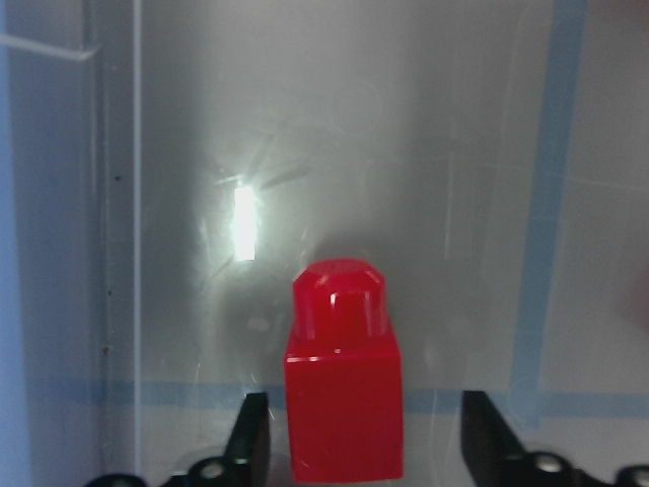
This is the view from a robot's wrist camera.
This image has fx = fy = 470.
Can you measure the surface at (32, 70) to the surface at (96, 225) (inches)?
1.9 inches
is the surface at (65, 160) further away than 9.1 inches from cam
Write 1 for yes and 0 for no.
0
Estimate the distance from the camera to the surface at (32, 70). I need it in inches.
4.8 inches
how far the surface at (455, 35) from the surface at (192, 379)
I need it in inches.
5.5 inches
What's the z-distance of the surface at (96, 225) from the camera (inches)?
5.9 inches
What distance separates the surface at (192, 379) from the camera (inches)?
6.4 inches
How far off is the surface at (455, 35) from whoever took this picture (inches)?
5.5 inches
